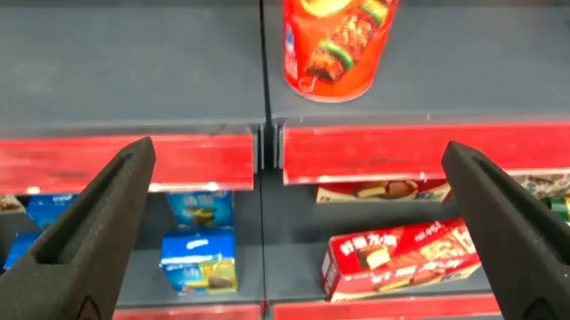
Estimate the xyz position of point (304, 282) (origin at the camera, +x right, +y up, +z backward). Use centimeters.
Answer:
(2.6, -16.8, -51.4)

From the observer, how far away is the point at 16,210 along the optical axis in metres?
0.529

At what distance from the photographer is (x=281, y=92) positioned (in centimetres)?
25.4

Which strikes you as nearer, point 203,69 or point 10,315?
point 10,315

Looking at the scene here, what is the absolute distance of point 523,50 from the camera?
0.933ft

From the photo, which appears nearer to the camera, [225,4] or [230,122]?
[230,122]

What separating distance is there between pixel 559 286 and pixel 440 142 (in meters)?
0.181

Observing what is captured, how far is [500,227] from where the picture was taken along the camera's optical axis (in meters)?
0.094

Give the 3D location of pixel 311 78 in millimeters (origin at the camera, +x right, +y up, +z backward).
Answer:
(16, 50, -235)

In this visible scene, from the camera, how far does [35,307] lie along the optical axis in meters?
0.065

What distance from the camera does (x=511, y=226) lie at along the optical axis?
0.089 metres

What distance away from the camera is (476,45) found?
28.6 cm

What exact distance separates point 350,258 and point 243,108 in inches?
10.80

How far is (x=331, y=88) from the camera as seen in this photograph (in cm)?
23.7

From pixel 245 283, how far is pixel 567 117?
404 millimetres

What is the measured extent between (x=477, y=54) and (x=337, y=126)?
0.126 metres

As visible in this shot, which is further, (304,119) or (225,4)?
(225,4)

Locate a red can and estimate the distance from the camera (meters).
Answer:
[340,20], 0.204 meters
